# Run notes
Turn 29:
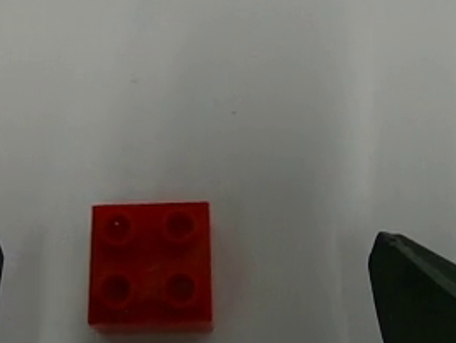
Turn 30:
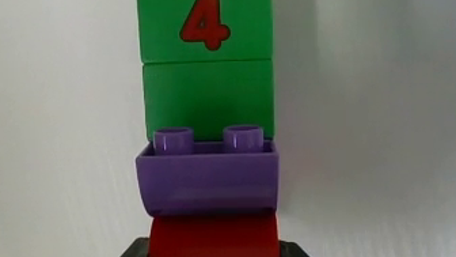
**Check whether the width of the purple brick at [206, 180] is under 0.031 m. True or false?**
true

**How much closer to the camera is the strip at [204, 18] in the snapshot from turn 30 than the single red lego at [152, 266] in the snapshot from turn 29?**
0.044 m

